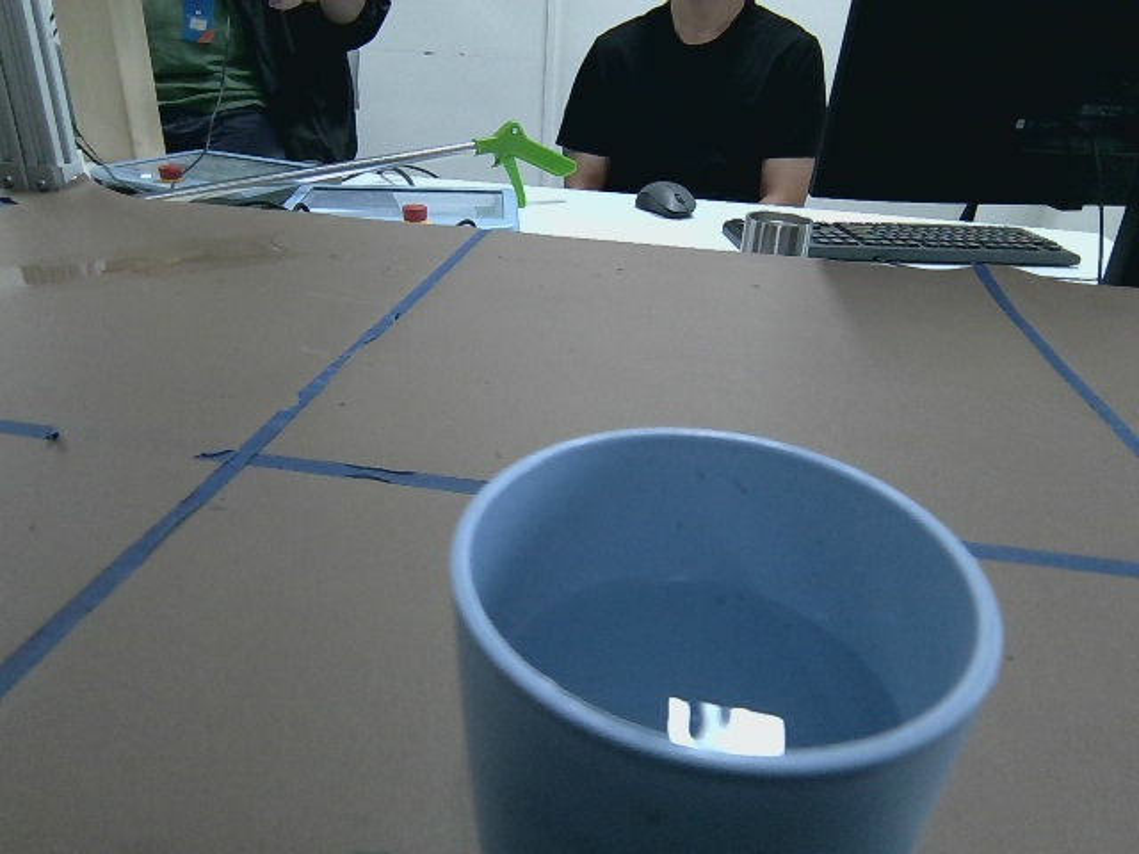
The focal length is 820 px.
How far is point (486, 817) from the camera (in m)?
0.118
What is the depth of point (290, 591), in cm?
27.1
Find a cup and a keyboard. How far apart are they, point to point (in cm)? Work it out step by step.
Cup: at (730, 648), depth ~ 16.5 cm
Keyboard: at (844, 241), depth ~ 105.7 cm
Gap across the image ~ 42.4 cm
Depth gap = 105.7 - 16.5 = 89.2 cm
Total distance = sqrt(gap across the image**2 + depth gap**2) = sqrt(42.4**2 + 89.2**2) = 98.8 cm
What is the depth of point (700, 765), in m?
0.088
